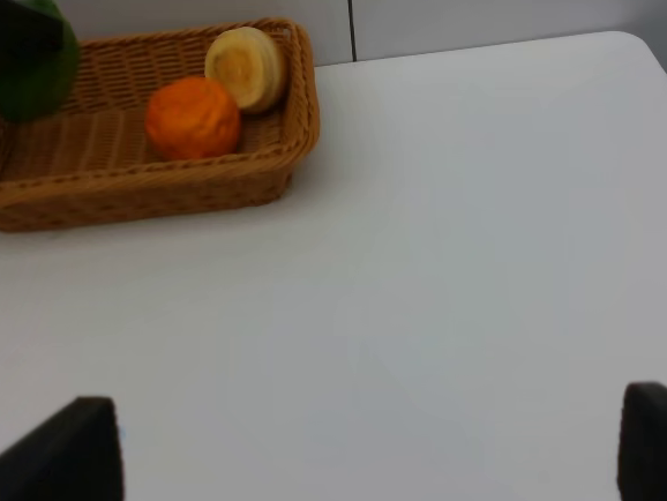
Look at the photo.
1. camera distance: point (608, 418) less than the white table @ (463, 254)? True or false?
true
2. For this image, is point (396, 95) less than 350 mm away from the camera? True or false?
false
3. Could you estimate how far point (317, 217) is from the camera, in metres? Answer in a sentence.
The estimated depth of point (317, 217) from the camera is 0.535 m.
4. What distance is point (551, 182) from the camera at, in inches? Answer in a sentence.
The distance from the camera to point (551, 182) is 21.2 in.
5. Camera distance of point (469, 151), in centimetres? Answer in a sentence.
The range from the camera to point (469, 151) is 57.5 cm.
